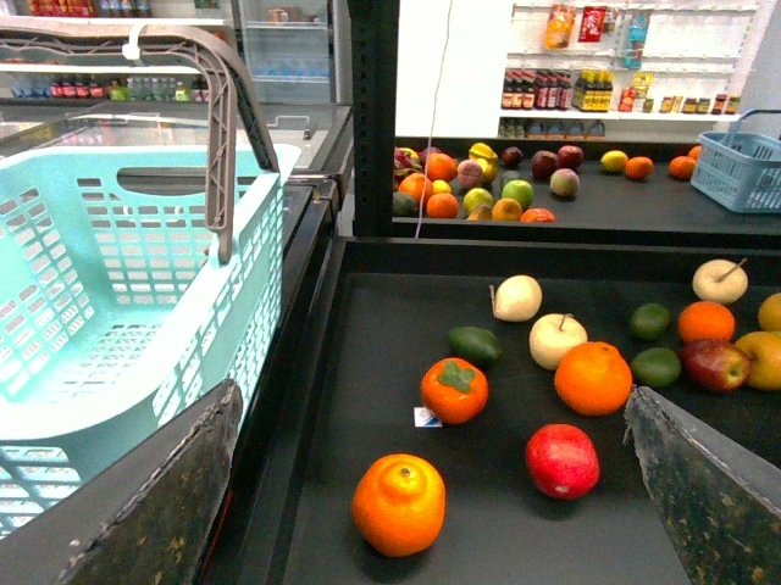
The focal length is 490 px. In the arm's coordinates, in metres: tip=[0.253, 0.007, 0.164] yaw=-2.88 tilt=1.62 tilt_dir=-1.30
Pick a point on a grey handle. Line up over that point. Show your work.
Grey handle: pixel (221, 146)
Where the gripper would land: below the picture
Offset right in the picture ≈ -0.102 m
Offset up in the picture ≈ 0.192 m
Picture right, in the arm's axes = (cos(yaw), sin(yaw)) = (cos(-2.88), sin(-2.88)) = (-0.966, -0.259)
Picture up, in the arm's axes = (-sin(yaw), cos(yaw)) = (0.259, -0.966)
Move = offset right × picture right + offset up × picture up = -0.102 × (-0.966, -0.259) + 0.192 × (0.259, -0.966) = (0.148, -0.159) m
New position = tip + move = (0.253, 0.007) + (0.148, -0.159) = (0.401, -0.152) m
Length of the move = √(0.148² + (-0.159)²) = 0.217 m
Already lined up (within 0.02 m)? 0.217 ≥ 0.02, so no
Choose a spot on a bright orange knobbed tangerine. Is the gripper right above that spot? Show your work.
Bright orange knobbed tangerine: pixel (398, 505)
Where the gripper would land: below the picture
Offset right in the picture ≈ 0.008 m
Offset up in the picture ≈ 0.233 m
Picture right, in the arm's axes = (cos(yaw), sin(yaw)) = (cos(-2.88), sin(-2.88)) = (-0.966, -0.259)
Picture up, in the arm's axes = (-sin(yaw), cos(yaw)) = (0.259, -0.966)
Move = offset right × picture right + offset up × picture up = 0.008 × (-0.966, -0.259) + 0.233 × (0.259, -0.966) = (0.053, -0.227) m
New position = tip + move = (0.253, 0.007) + (0.053, -0.227) = (0.306, -0.220) m
Length of the move = √(0.053² + (-0.227)²) = 0.233 m
Lined up (within 0.02 m)? 0.233 ≥ 0.02, so no
